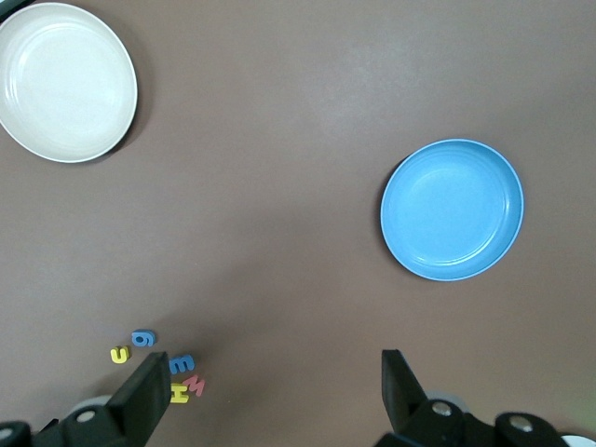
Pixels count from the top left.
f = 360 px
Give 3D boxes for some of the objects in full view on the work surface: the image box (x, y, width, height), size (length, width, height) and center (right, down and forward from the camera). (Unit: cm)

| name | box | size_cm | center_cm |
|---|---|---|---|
| blue plate | [381, 139, 142, 142] | [19.3, 19.0, 2.0] | [21.5, -1.7, 50.7] |

